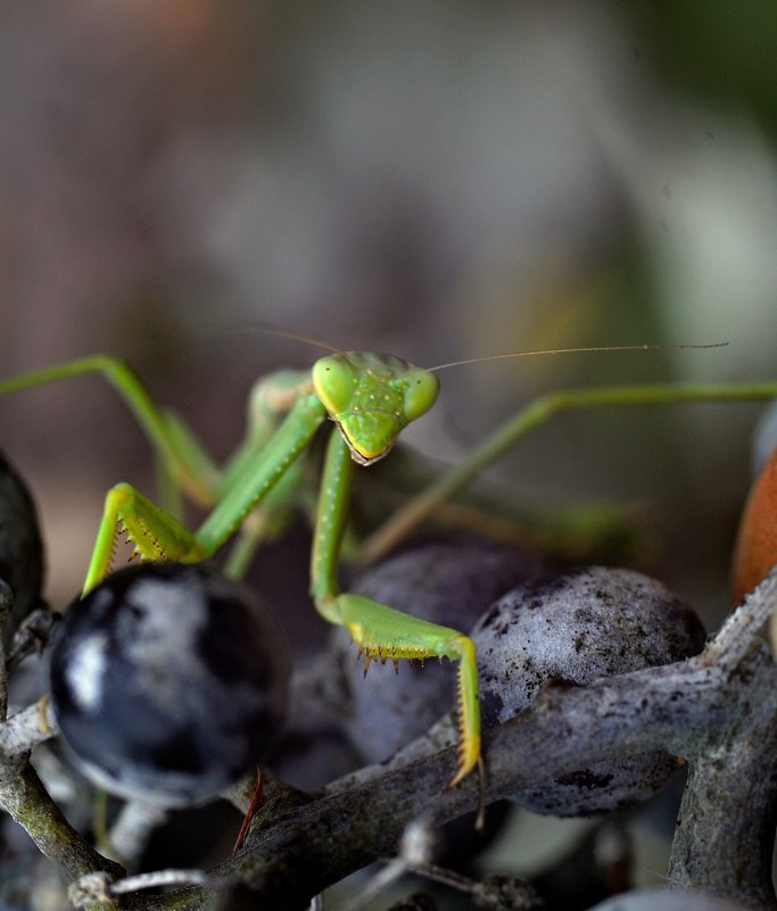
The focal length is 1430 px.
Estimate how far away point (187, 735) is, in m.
0.067
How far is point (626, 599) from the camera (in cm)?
8.0
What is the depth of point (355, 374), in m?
0.094
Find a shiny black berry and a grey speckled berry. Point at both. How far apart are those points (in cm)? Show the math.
Shiny black berry: pixel (168, 681), depth ≈ 6.7 cm
Grey speckled berry: pixel (581, 655), depth ≈ 7.8 cm
Offset across the image ≈ 2.1 cm
Depth offset = 7.8 - 6.7 = 1.1 cm
Straight-line distance = sqrt(offset across the image^2 + depth offset^2) = sqrt(2.1^2 + 1.1^2) = 2.4 cm
